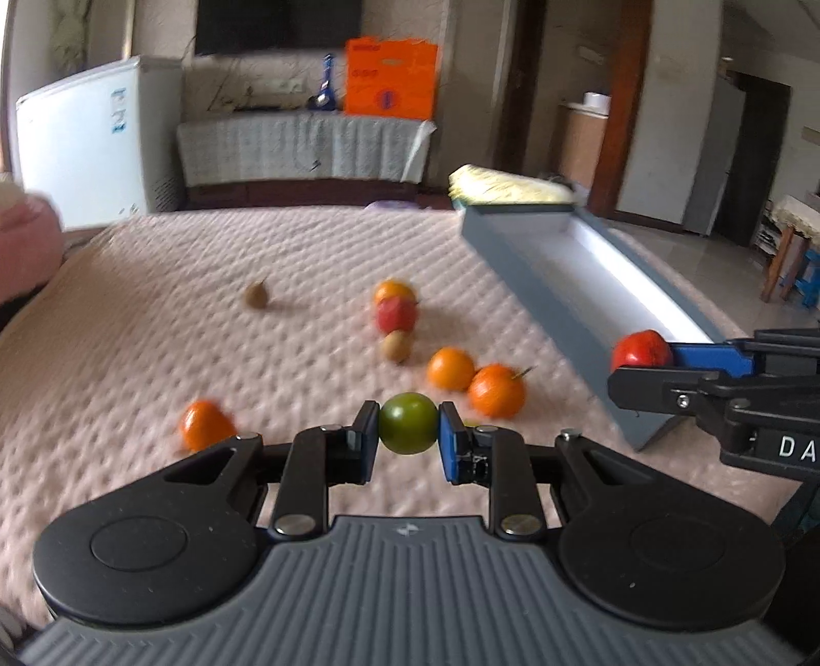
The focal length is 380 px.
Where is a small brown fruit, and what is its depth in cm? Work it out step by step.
Location: (397, 345)
Opposite edges: (381, 341), (411, 351)
Size in pixels = sqrt((411 - 381)**2 + (351 - 341)**2) = 32 px
True size ~ 2.3 cm
Distance = focal length * true size / size in pixels = 380 * 2.3 / 32 = 27.3 cm
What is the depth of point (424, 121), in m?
1.578
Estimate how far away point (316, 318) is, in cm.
32.8
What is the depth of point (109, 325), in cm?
28.3
